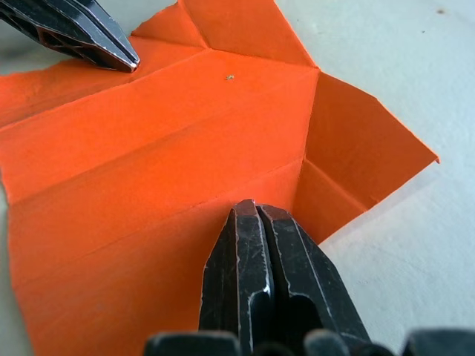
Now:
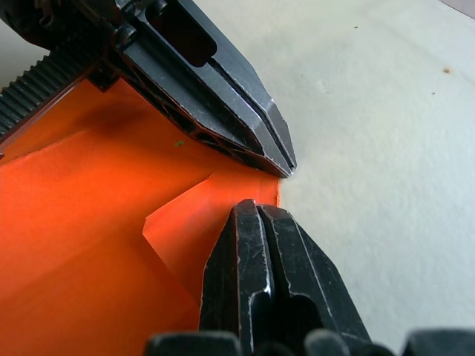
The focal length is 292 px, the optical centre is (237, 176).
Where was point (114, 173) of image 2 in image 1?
[119, 94]
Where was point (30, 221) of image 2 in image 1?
[52, 125]
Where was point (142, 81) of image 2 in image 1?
moved
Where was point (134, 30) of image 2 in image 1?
out of view
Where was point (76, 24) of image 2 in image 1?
out of view
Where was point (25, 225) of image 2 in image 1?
[49, 128]
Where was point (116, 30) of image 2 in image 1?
out of view
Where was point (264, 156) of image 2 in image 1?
moved
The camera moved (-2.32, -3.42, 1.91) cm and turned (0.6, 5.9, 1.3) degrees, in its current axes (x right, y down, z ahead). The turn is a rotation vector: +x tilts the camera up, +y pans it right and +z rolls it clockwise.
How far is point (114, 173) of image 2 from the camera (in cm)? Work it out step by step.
Match in image 1: (119, 94)
Lens distortion: small
With the camera's turn undone = (119, 94) rotated by (-0.6, -5.9, -1.3) degrees = (81, 97)
Parallax in y = 97 - 173 = -76 px
Pixels from centre = 97 - 176 = -79 px
Depth = (focal length · move down - pixels from centre · move ahead) / parallax = (292 · (-3.42) - (-79) · 1.91) / (-76) = (-998.64 - (-150.89)) / (-76) = -847.75 / (-76) = 11.2 cm
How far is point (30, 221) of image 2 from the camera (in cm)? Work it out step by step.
Match in image 1: (52, 125)
Lens distortion: small
With the camera's turn undone = (52, 125) rotated by (-0.6, -5.9, -1.3) degrees = (6, 129)
Parallax in y = 129 - 221 = -92 px
Pixels from centre = 129 - 176 = -47 px
Depth = (focal length · move down - pixels from centre · move ahead) / parallax = (292 · (-3.42) - (-47) · 1.91) / (-92) = (-998.64 - (-89.77)) / (-92) = -908.87 / (-92) = 9.9 cm
